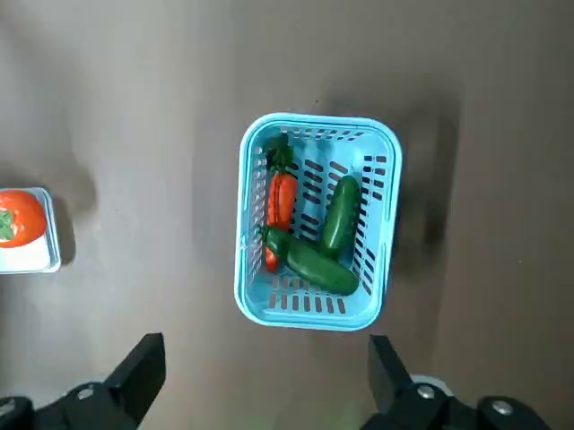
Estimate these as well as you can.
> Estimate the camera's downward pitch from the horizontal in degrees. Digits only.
80
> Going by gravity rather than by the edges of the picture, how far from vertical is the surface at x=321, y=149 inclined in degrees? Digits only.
86
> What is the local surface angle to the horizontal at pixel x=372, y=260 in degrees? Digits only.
86
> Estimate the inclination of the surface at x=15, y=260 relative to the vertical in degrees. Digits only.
87
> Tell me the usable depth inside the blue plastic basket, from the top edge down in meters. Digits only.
0.158
